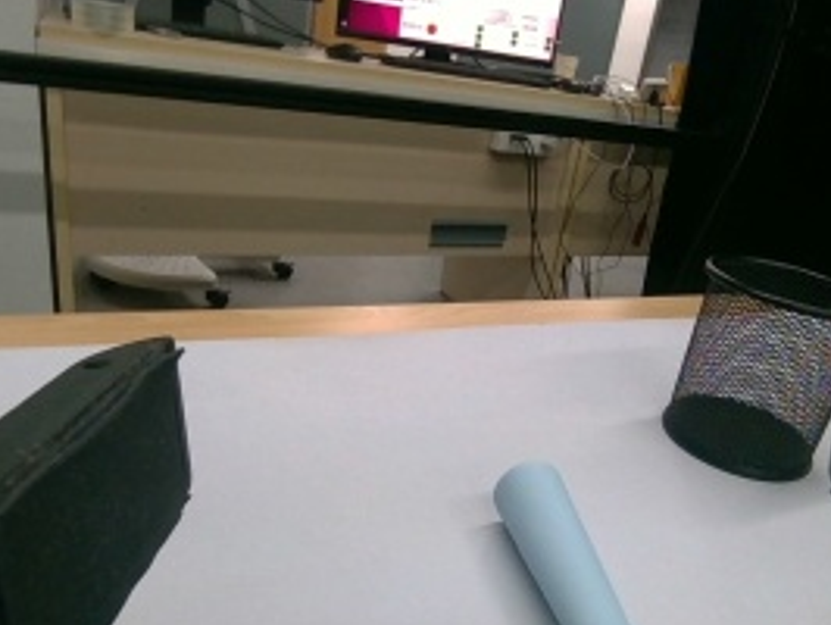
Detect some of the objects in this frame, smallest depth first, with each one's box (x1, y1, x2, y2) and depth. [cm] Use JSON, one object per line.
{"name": "wooden desk", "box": [37, 19, 665, 312], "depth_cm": 128.5}
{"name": "white power strip", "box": [490, 131, 559, 156], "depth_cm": 157.7}
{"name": "office chair", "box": [84, 256, 294, 309], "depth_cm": 177.6}

